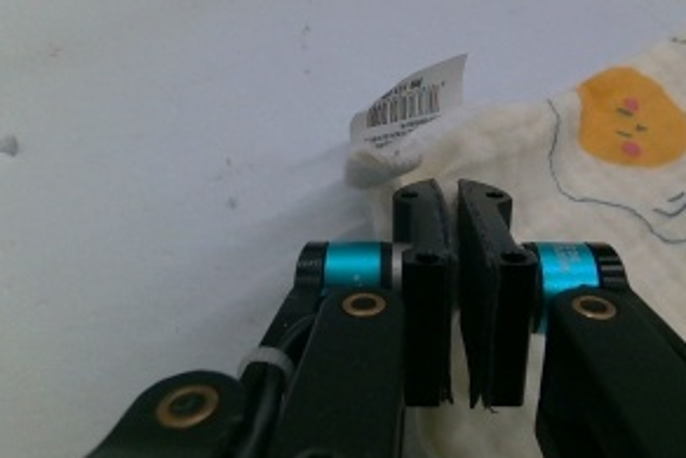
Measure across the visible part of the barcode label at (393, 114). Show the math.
True span ~ 3.3 cm
Opposite edges: (351, 139), (462, 74)
Span in the image = sqrt((462 - 351)**2 + (139 - 74)**2) = 129 px
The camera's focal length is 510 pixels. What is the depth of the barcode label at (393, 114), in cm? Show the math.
Distance = focal length * true span / span in the image = 510 * 3.3 / 129 = 13.0 cm
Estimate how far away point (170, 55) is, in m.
0.15
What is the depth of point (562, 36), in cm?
16.1
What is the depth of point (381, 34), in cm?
15.6
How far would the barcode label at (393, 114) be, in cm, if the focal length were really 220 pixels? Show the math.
Distance = focal length * true span / span in the image = 220 * 3.3 / 129 = 5.6 cm
